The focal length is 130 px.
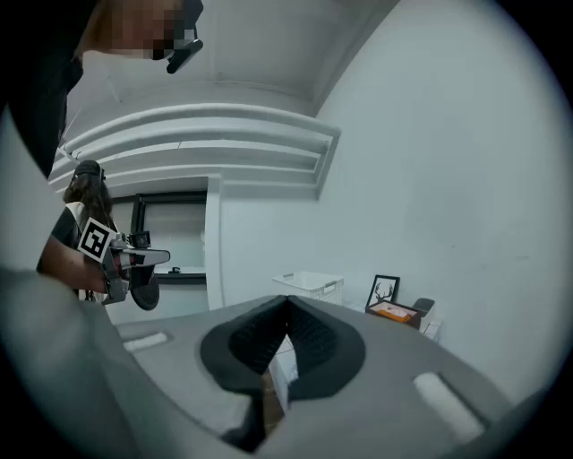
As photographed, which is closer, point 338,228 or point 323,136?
point 338,228

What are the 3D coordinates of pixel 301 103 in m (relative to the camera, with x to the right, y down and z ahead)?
(0.177, -1.597, 1.368)

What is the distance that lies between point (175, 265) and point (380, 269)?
181.0 centimetres

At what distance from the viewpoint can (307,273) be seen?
2.938 ft

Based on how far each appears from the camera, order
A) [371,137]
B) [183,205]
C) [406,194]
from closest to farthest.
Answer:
[406,194], [371,137], [183,205]

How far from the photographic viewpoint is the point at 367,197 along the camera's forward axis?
782 millimetres

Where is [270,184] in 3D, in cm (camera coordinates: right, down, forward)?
(-16.2, -42.8, 127.7)

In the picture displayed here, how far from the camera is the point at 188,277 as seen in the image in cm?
112.3

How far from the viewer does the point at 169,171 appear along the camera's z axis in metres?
0.958

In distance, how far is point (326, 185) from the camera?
48.37 inches

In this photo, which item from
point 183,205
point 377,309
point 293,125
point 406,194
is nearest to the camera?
point 377,309

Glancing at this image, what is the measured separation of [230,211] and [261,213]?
277 millimetres

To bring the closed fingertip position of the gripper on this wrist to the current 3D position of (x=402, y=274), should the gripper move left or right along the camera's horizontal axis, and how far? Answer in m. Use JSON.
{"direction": "right", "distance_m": 0.598}

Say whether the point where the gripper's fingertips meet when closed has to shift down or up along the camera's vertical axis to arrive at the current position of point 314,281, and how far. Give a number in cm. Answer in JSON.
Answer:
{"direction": "down", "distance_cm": 29.5}

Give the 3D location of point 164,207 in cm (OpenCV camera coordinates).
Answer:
(-138.2, -23.2, 120.1)

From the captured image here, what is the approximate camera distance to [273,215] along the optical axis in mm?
1229

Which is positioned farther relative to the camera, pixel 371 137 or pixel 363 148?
pixel 363 148

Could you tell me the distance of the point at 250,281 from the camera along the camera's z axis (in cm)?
106.9

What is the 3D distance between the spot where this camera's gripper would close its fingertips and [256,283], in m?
1.089

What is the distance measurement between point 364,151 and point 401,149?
0.271m

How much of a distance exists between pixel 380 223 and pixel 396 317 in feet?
1.661

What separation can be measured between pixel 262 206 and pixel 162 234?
116.5 centimetres

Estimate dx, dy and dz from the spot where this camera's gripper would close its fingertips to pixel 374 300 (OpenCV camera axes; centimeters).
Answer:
(49.2, 35.1, 51.8)

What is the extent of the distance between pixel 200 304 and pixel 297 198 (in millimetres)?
1490

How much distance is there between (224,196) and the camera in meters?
1.125

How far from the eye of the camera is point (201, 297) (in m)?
1.174

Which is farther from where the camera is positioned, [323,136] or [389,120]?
[323,136]
